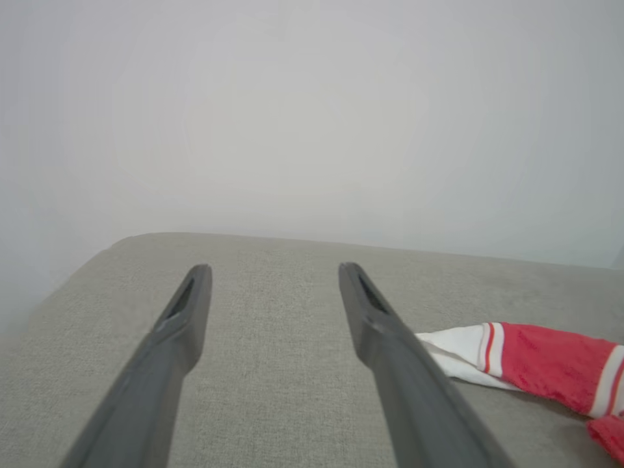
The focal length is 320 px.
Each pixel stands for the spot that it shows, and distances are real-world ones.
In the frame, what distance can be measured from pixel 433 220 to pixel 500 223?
13.8 cm

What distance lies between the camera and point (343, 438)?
0.230 metres

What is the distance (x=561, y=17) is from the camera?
0.543 metres

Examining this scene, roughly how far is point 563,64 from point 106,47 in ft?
2.525

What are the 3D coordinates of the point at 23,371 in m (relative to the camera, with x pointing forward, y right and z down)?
(0.251, -0.254, 0.123)

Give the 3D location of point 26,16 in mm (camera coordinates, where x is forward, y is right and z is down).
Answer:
(412, -431, -332)

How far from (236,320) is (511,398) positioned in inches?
9.44

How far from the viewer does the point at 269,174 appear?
0.604m

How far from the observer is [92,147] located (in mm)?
526

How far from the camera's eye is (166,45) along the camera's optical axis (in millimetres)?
471

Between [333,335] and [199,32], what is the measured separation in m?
0.486

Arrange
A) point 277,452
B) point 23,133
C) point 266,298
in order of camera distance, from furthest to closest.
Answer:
point 23,133, point 266,298, point 277,452

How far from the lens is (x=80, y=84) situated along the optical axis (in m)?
0.472

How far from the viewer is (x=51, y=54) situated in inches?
17.43

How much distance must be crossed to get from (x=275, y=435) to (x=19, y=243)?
685 mm

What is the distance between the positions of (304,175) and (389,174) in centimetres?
16.6

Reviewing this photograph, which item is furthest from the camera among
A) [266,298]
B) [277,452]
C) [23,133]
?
[23,133]

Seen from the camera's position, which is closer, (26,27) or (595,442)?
(595,442)

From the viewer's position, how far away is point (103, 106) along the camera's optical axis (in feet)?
1.627

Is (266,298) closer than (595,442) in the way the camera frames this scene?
No

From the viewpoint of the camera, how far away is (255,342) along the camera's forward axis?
0.961 feet

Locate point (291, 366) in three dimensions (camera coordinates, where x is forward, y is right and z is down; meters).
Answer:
(0.274, -0.018, 0.113)

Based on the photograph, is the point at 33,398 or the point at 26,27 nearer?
the point at 33,398
